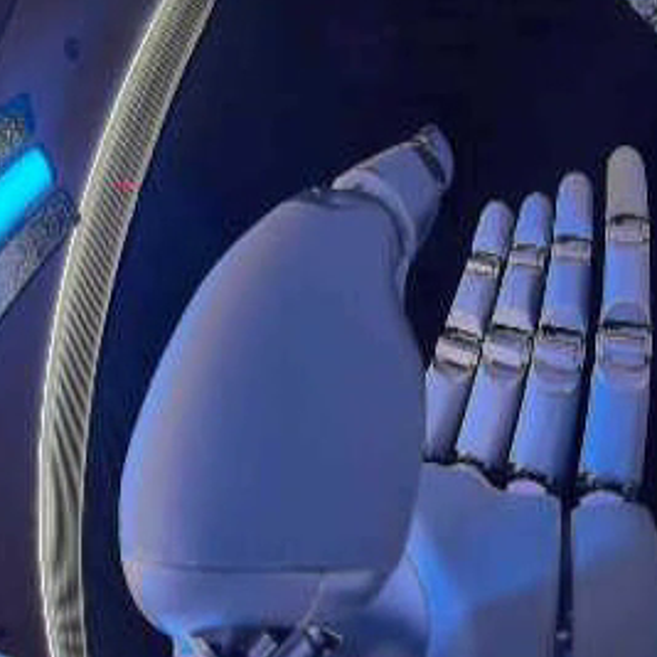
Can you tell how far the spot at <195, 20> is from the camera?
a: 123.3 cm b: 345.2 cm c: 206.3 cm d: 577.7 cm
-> a
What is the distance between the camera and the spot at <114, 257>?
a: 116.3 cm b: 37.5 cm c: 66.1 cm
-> a
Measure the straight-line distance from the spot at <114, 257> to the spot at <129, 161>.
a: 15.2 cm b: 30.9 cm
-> b
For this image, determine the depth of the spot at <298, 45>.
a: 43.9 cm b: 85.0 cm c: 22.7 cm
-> b
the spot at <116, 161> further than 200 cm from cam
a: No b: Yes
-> a
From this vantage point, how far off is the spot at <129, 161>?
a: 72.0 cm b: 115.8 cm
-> b
